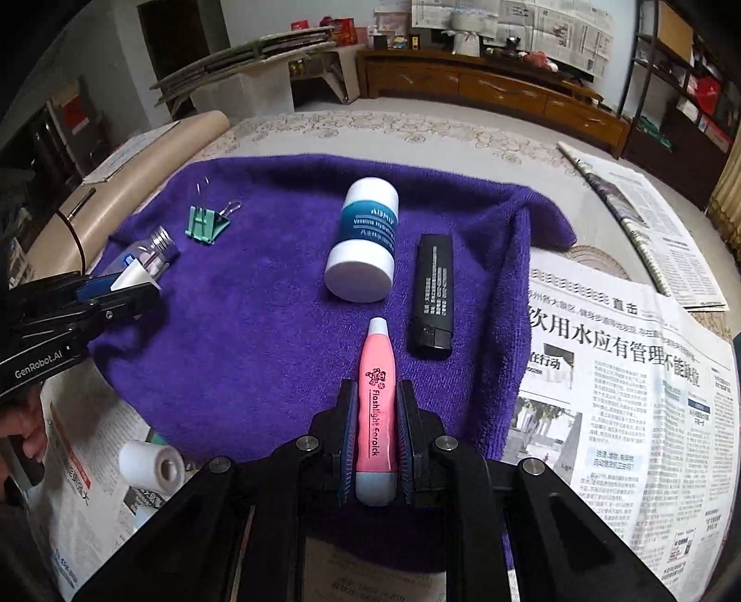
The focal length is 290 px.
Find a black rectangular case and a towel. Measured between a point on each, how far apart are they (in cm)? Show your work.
Black rectangular case: pixel (430, 296), depth ≈ 14.7 cm
Towel: pixel (259, 333), depth ≈ 15.5 cm
Gap in the image plane ≈ 9.8 cm
Depth gap = 15.5 - 14.7 = 0.8 cm
Distance = √(gap in the image plane² + depth gap²) = √(9.8² + 0.8²) = 9.8 cm
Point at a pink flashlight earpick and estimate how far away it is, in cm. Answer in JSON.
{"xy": [376, 398], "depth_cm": 12.0}
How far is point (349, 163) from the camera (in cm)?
19.1
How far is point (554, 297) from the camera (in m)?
0.16
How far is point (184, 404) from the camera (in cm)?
13.4
